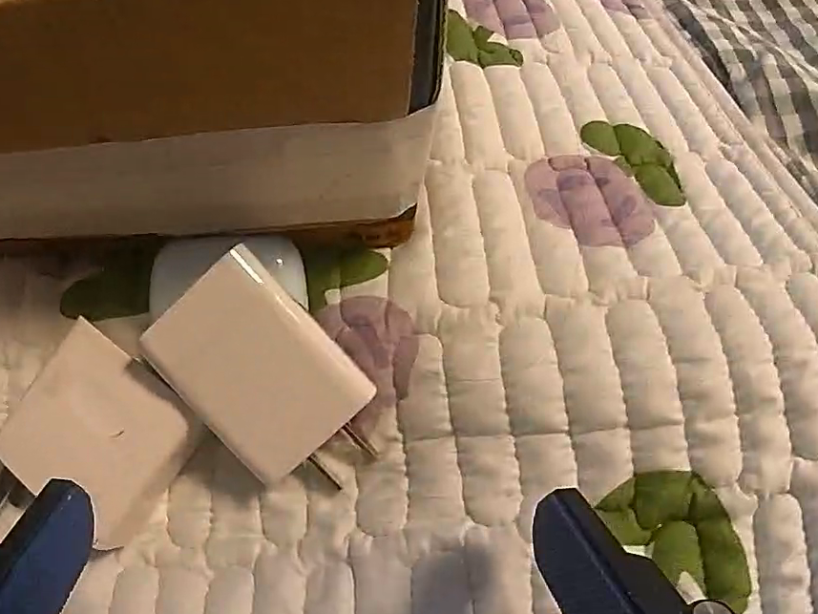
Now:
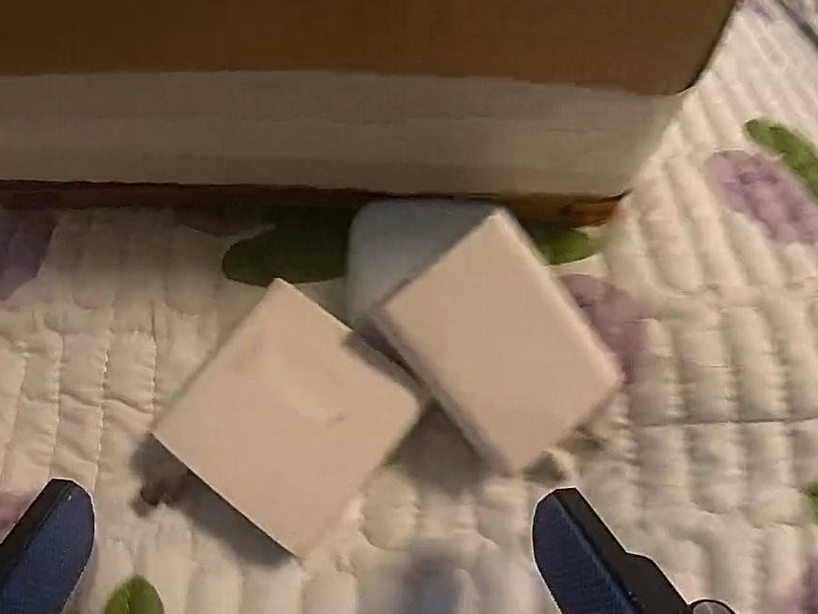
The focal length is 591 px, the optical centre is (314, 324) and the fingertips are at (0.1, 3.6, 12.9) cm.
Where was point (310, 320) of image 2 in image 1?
[100, 350]
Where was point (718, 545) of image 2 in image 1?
[488, 559]
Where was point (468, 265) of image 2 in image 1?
[209, 298]
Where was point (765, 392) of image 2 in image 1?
[545, 404]
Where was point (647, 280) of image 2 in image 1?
[430, 296]
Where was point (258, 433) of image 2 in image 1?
[63, 446]
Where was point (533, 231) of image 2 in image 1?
[312, 258]
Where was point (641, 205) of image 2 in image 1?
[440, 222]
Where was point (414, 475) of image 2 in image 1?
[208, 483]
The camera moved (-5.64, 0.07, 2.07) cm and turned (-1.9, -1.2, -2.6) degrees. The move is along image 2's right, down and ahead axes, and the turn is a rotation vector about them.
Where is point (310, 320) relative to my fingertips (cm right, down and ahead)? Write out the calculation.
Same point in image 1: (100, 350)
Lens distortion: small
Without the rotation = (100, 350) rotated by (1.9, 1.2, 2.6) degrees = (114, 321)
Disparity in x = 114 - 310 = -196 px
Pixels from centre = 114 - 314 = -200 px
Depth = (focal length · move right - pixels from centre · move ahead) / disparity = (591 · (-5.64) - (-200) · 2.07) / (-196) = (-3333.24 - (-414)) / (-196) = -2919.24 / (-196) = 14.9 cm
Right of the camera = (x - centre x) · depth / focal length = (310 - 314) · 14.9 / 591 = -0.1 cm
Down from the camera = (y - centre y) · depth / focal length = (320 - 324) · 14.9 / 591 = -0.1 cm
From the fingertips = (right, down, depth) - fingertips = (-0.1, -0.1, 14.9) - (0.1, 3.6, 12.9) = (-0.2, -3.7, 2.0) cm
Between the fingers? no
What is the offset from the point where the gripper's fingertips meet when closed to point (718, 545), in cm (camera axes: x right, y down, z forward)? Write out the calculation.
Same point in image 1: (488, 559)
Lens distortion: too large to triangulate
Depth by eye ≈ 11.2 cm
Right of the camera ≈ 9.9 cm
Down from the camera ≈ 5.4 cm
From the fingertips = (right, down, depth) - fingertips = (9.9, 5.4, 11.2) - (0.1, 3.6, 12.9) = (9.8, 1.8, -1.7) cm
Between the fingers? no
